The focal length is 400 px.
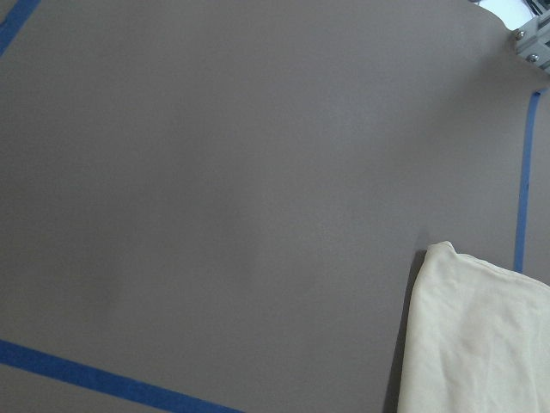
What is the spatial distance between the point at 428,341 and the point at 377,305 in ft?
0.148

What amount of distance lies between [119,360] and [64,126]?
13.4 centimetres

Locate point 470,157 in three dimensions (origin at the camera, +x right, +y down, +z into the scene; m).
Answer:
(0.165, -0.044, 0.337)

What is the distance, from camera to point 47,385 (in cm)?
19.6

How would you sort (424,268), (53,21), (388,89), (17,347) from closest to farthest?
1. (17,347)
2. (53,21)
3. (424,268)
4. (388,89)

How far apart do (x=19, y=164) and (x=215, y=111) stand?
0.118 metres

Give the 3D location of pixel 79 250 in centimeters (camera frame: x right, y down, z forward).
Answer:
(-10.6, 2.3, 21.6)

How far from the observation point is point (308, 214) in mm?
271

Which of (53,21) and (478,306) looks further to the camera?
(478,306)

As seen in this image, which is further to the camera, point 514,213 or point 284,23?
point 514,213

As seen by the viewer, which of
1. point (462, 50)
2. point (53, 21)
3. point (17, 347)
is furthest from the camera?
point (462, 50)

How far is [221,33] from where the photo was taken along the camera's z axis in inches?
11.10

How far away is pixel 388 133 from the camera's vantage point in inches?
12.31

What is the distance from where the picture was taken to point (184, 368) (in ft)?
0.720

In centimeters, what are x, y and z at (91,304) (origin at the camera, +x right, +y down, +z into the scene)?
(-9.7, 5.0, 21.2)

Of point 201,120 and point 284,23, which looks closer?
point 201,120

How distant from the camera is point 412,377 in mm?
263

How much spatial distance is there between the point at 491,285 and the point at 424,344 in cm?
7.9

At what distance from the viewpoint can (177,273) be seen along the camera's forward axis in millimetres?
231

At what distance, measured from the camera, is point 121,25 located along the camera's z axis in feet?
0.844

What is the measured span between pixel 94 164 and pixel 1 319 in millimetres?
92

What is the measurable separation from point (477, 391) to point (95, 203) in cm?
28.0

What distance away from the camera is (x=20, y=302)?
0.659ft
